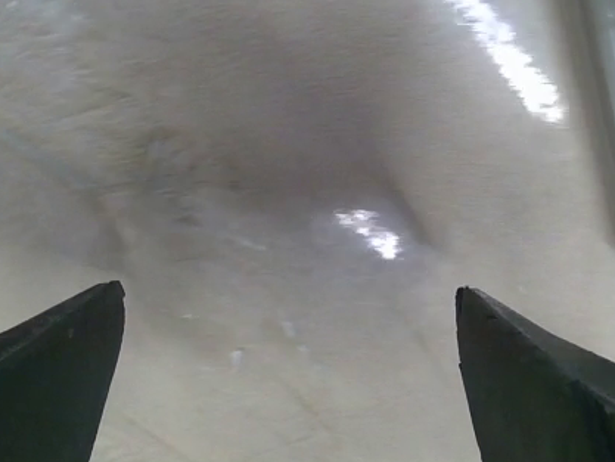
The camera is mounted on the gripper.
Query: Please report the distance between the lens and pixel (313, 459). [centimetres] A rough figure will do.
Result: 20
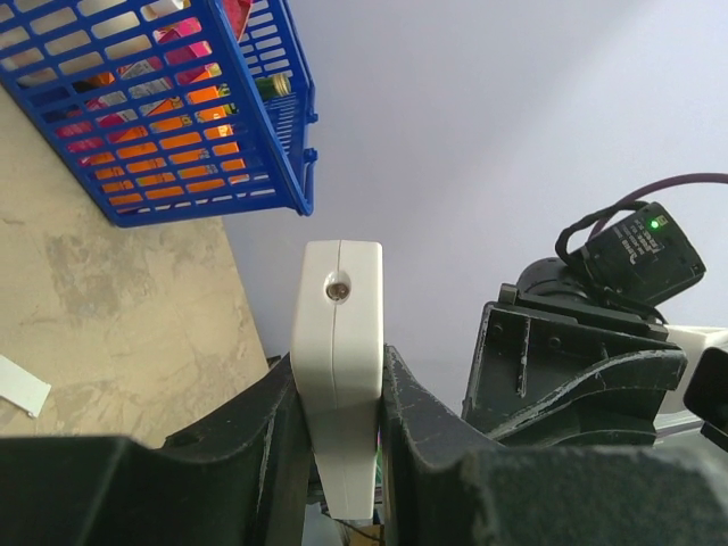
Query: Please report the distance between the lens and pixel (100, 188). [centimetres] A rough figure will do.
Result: 43
